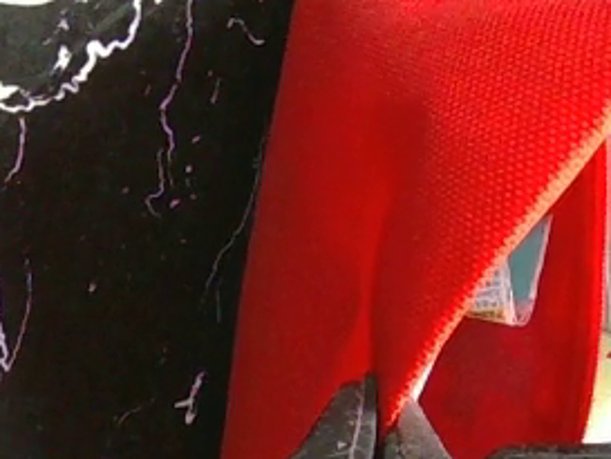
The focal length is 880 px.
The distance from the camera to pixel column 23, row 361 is 20 cm.
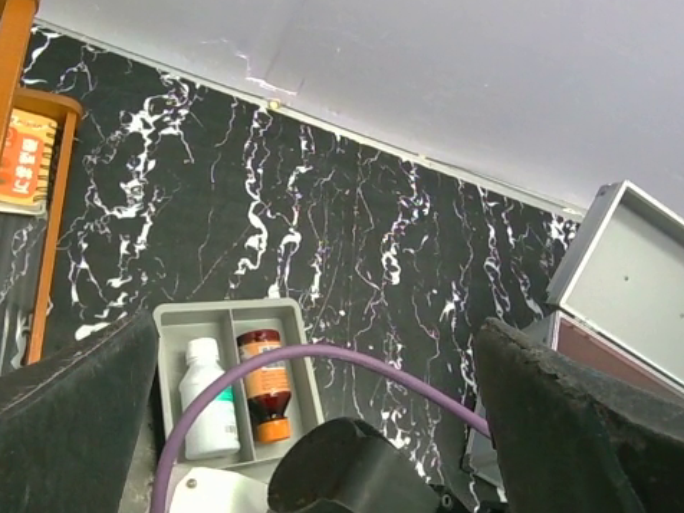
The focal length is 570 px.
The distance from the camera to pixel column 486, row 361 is 14 cm.
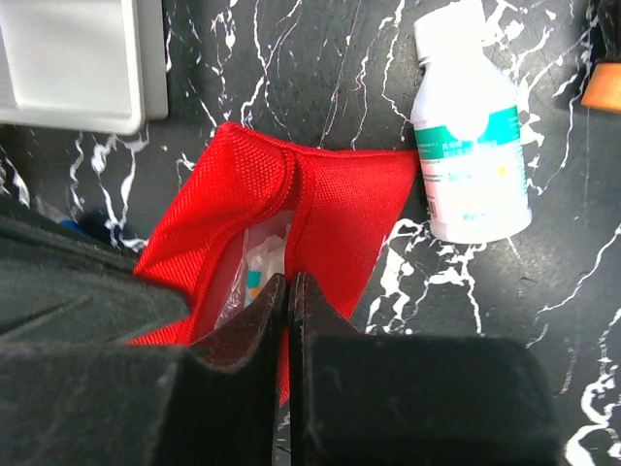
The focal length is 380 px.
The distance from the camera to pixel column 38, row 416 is 3 cm.
